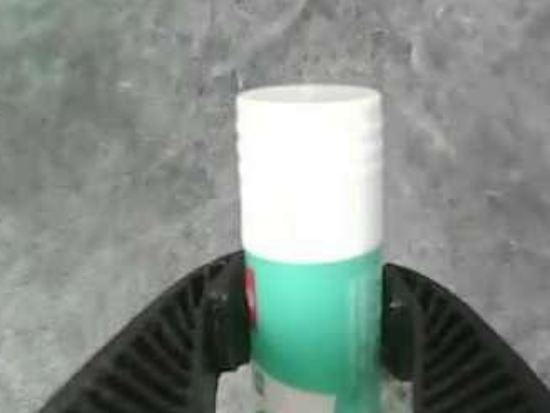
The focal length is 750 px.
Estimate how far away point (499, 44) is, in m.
0.192
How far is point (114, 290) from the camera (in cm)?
19.9
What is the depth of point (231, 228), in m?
0.197
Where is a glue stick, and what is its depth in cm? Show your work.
Position in the image: (308, 178)
Opposite edges: (254, 323), (379, 322)
Size in the image = √((379 − 254)² + (323 − 322)²) = 125 px
Real size ≈ 2.0 cm
Depth = focal length × real size ÷ size in the image = 750 × 2.0 ÷ 125 = 12.0 cm
